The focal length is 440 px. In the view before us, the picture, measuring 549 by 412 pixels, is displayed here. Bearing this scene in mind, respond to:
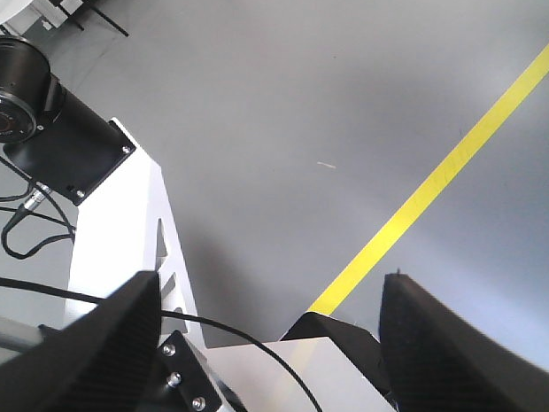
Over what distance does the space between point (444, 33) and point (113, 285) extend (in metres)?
1.35

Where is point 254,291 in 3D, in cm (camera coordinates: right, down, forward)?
(-5.5, 24.5, 126.1)

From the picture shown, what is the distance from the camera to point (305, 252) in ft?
4.08

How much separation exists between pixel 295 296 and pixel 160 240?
2.253 ft

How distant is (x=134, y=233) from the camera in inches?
18.66

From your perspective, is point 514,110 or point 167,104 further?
point 167,104

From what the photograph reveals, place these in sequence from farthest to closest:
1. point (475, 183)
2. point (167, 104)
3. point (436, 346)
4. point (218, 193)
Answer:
point (167, 104), point (218, 193), point (475, 183), point (436, 346)

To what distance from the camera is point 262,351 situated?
0.56 metres

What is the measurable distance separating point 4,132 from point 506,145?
1096mm

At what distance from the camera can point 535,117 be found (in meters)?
1.11

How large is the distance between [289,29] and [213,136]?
1.978 feet

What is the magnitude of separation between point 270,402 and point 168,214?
0.25 metres

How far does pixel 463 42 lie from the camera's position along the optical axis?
1.35m

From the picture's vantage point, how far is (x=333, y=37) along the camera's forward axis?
1.71 metres

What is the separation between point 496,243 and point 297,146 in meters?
0.71

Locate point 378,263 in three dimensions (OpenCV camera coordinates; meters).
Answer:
(0.267, 0.148, 1.121)

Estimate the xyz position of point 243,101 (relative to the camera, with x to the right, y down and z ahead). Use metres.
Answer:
(-0.127, -0.428, 1.787)

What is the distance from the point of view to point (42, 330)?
0.33 metres

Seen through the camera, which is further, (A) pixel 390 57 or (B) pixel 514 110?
(A) pixel 390 57

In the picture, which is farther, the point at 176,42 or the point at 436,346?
the point at 176,42

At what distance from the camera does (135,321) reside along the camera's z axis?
0.09 metres

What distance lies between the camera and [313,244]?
4.090ft

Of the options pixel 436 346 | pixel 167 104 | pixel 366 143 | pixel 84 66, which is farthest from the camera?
pixel 84 66
